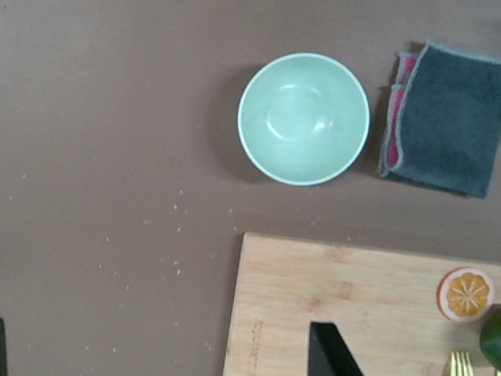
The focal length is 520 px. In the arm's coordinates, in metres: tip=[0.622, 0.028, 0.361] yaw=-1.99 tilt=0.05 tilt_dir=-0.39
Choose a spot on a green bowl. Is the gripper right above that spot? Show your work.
Green bowl: at (303, 118)
Where the gripper would land: (182, 182)
Offset right in the image ~ 0.120 m
Offset up in the image ~ 0.063 m
Image right, in the arm's axes = (cos(yaw), sin(yaw)) = (cos(-1.99), sin(-1.99)) = (-0.407, -0.913)
Image up, in the arm's axes = (-sin(yaw), cos(yaw)) = (0.913, -0.407)
Move = offset right * image right + offset up * image up = 0.120 * (-0.407, -0.913) + 0.063 * (0.913, -0.407) = (0.009, -0.135) m
New position = tip + move = (0.622, 0.028) + (0.009, -0.135) = (0.631, -0.107) m
Length of the move = sqrt(0.009**2 + (-0.135)**2) = 0.135 m
Lined up (within 0.02 m)? 0.135 >= 0.02, so no
